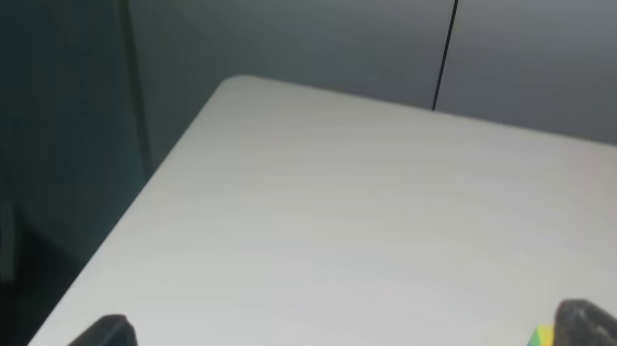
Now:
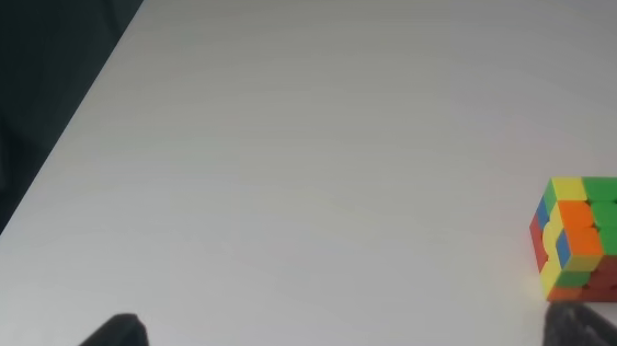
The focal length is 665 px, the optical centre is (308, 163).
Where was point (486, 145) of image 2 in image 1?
[479, 285]
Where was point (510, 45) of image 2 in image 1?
[503, 194]
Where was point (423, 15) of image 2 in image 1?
[427, 161]
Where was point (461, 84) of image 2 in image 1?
[459, 227]
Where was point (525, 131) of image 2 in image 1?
[515, 275]
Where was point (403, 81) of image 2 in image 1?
[407, 219]
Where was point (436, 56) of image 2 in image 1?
[437, 198]
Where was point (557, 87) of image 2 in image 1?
[544, 236]
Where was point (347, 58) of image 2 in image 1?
[358, 194]
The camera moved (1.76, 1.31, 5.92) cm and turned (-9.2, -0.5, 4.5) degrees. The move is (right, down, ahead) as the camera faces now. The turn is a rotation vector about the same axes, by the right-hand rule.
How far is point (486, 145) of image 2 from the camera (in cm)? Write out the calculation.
Match in image 1: (479, 285)
Lens distortion: small
Without the rotation = (479, 285) rotated by (9.2, 0.5, -4.5) degrees = (487, 163)
Disparity in y = 163 − 145 = 18 px
Pixels from centre = 163 − 163 = 0 px
Depth = (focal length × move down − pixels from centre × move ahead) / disparity = (665 × 1.31 − 0 × 5.92) / 18 = (871.15 − 0) / 18 = 871.15 / 18 = 48.4 cm
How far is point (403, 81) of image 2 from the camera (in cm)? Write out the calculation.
Match in image 1: (407, 219)
Lens distortion: small
Without the rotation = (407, 219) rotated by (9.2, 0.5, -4.5) degrees = (413, 104)
Disparity in y = 104 − 81 = 23 px
Pixels from centre = 104 − 163 = -59 px
Depth = (focal length × move down − pixels from centre × move ahead) / disparity = (665 × 1.31 − (-59) × 5.92) / 23 = (871.15 − (-349.28)) / 23 = 1220.43 / 23 = 53.1 cm
